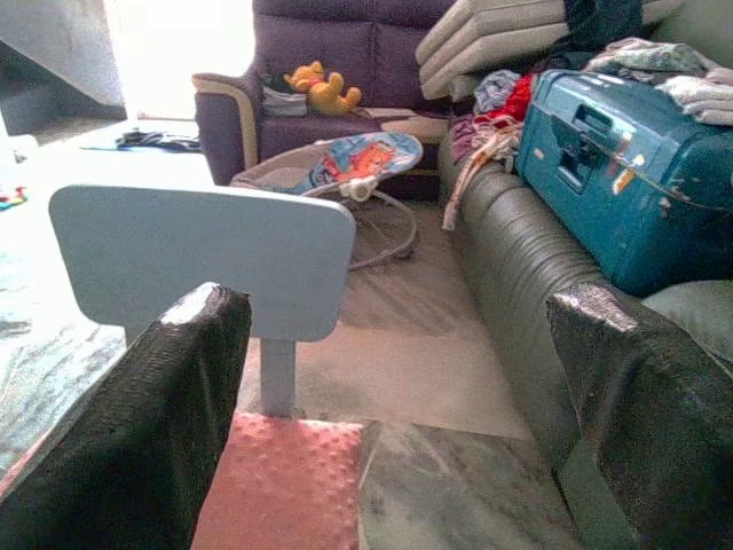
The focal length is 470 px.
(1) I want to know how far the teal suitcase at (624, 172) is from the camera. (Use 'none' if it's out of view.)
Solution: 0.752 metres.
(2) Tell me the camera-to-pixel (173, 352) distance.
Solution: 0.069 metres.
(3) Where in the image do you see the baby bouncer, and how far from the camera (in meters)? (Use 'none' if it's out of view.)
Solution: (344, 166), 1.674 metres
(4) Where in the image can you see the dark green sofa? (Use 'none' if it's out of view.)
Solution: (515, 276)
